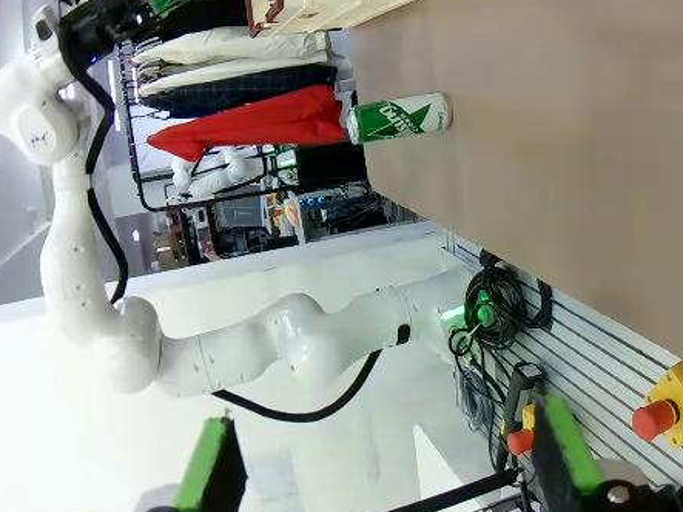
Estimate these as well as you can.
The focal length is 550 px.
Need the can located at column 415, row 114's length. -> About 0.140 meters, I think.
